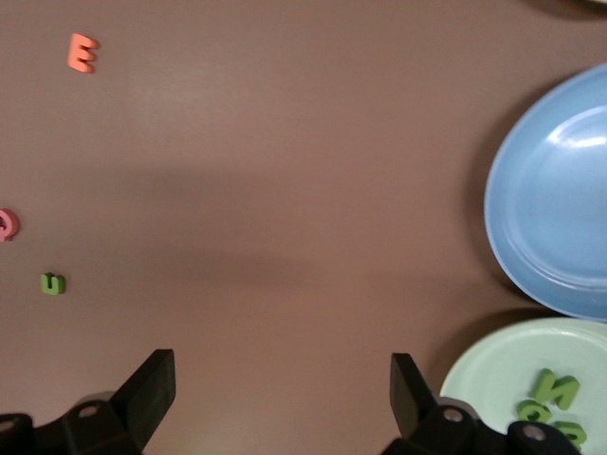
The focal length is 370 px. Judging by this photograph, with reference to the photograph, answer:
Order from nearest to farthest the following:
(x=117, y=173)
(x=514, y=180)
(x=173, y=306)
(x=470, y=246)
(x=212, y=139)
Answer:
(x=514, y=180), (x=470, y=246), (x=212, y=139), (x=117, y=173), (x=173, y=306)

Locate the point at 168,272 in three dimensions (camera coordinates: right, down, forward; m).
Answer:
(-0.149, 0.044, 0.397)

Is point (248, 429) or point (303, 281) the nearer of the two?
point (303, 281)

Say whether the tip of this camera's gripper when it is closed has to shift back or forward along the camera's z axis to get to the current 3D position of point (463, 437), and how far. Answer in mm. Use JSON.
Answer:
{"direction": "back", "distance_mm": 69}

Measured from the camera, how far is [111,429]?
0.095m

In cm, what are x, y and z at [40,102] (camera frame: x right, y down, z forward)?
(-27.6, -13.4, 37.8)

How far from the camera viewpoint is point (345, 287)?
0.358 m

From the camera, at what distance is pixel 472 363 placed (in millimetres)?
341

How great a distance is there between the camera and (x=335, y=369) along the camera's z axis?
0.383 metres

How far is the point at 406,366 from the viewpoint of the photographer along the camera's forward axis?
136 millimetres

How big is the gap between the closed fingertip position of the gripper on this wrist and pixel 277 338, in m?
0.231

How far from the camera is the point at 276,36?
31.5 cm

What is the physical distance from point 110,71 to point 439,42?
0.303 meters

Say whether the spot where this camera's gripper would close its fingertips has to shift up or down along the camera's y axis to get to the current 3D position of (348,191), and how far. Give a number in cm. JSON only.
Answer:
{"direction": "up", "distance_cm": 9.8}

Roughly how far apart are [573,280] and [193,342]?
1.240ft

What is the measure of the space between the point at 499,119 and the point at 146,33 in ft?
1.053

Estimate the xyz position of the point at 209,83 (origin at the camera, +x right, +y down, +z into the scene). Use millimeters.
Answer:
(-90, -136, 337)

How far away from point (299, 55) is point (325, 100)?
44 millimetres

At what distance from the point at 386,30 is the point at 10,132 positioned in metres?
0.401

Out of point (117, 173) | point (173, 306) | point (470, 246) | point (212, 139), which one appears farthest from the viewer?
point (173, 306)

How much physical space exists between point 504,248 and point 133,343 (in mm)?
407

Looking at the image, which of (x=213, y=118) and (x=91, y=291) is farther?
(x=91, y=291)

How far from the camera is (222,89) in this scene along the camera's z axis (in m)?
0.335

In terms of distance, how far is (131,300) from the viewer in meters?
0.416

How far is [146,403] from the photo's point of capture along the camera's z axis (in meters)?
0.124

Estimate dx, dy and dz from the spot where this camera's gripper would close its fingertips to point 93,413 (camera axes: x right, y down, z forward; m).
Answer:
(-0.050, -0.011, -0.061)

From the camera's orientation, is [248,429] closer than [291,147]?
No
